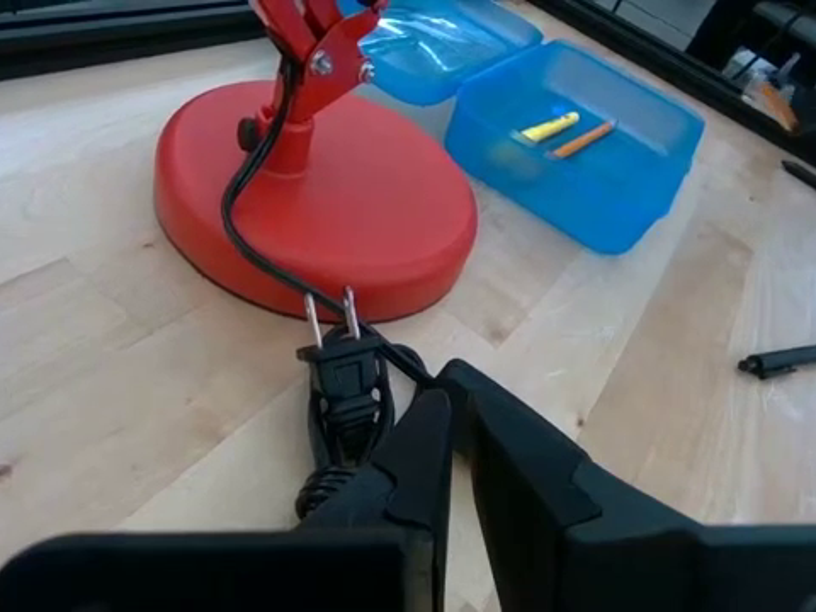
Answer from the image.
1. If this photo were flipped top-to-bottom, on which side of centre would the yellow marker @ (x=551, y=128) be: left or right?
Right
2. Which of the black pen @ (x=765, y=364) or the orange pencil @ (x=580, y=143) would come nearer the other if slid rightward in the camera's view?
The orange pencil
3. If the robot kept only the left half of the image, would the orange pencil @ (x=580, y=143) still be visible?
No
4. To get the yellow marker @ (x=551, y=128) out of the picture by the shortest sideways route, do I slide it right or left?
Right
